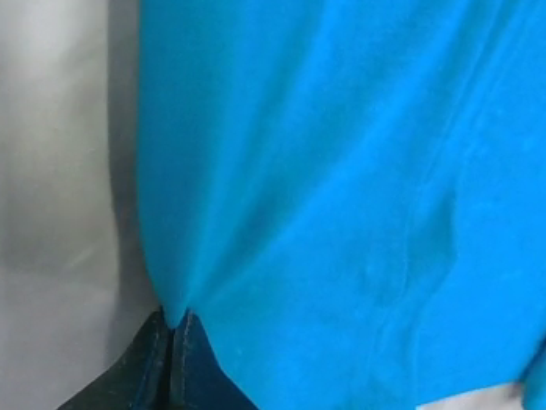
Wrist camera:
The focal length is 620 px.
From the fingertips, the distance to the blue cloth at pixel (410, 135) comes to 76 mm.
